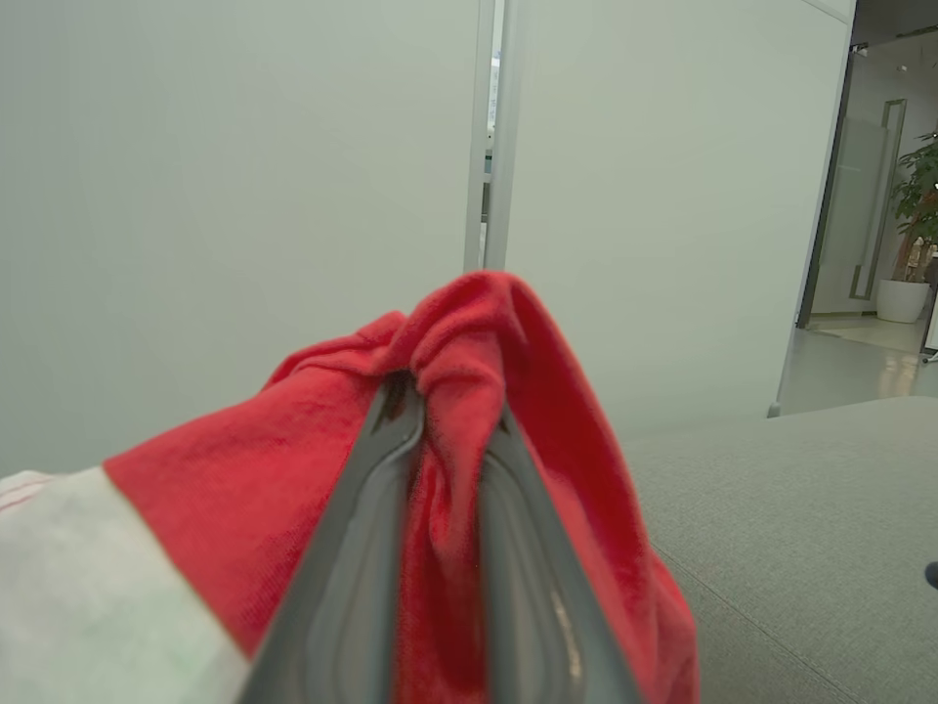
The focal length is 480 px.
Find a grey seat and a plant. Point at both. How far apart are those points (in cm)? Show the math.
Grey seat: at (824, 519), depth ≈ 50.8 cm
Plant: at (922, 214), depth ≈ 403.6 cm
Gap across the image ≈ 419.9 cm
Depth gap = 403.6 - 50.8 = 352.8 cm
Distance = √(gap across the image² + depth gap²) = √(419.9² + 352.8²) = 548.4 cm
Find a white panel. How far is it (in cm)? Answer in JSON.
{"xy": [150, 300], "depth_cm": 64.0}
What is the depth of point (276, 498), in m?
0.079
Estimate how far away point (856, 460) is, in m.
0.641
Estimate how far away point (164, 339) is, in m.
0.658
